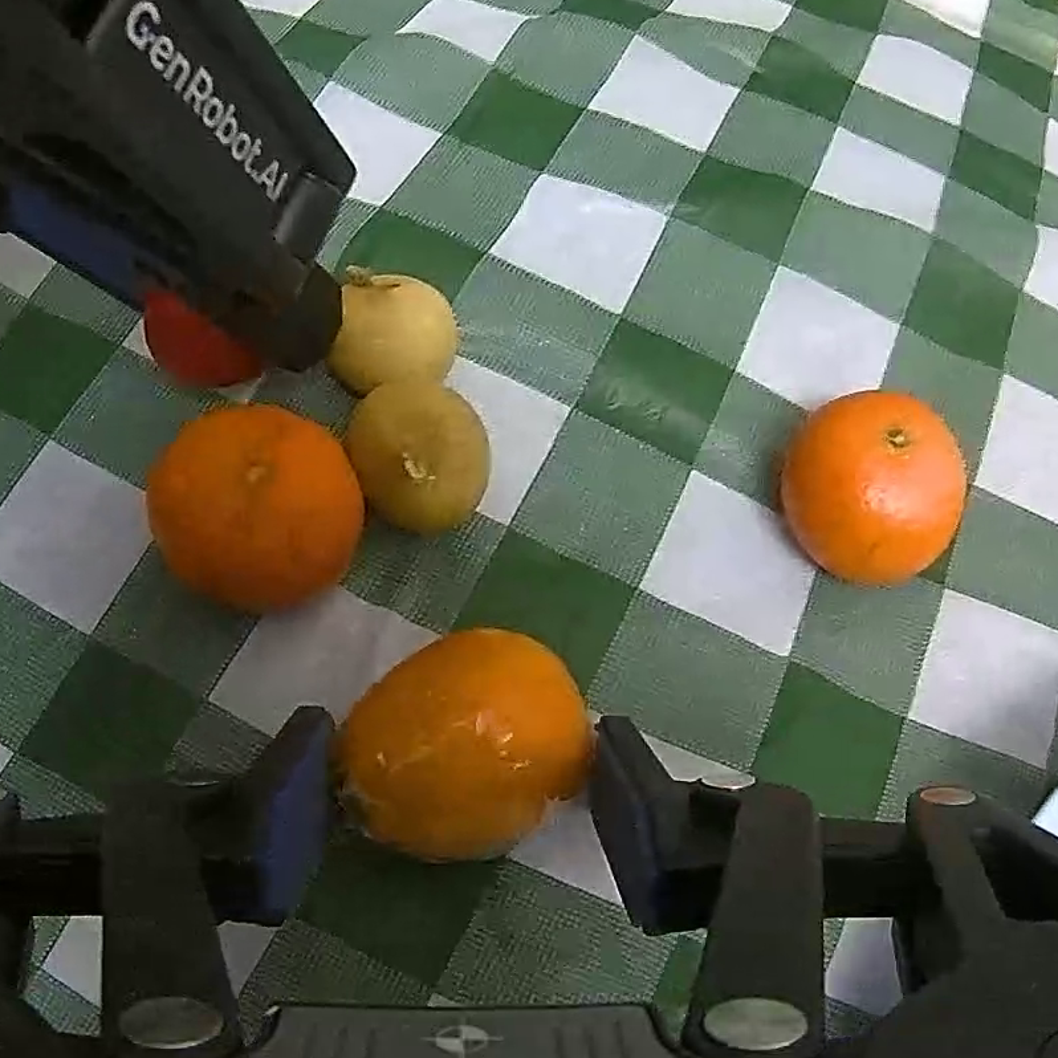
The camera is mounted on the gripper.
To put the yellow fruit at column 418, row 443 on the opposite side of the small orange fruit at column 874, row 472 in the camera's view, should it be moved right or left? right
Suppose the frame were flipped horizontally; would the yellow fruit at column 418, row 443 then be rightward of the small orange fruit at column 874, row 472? yes
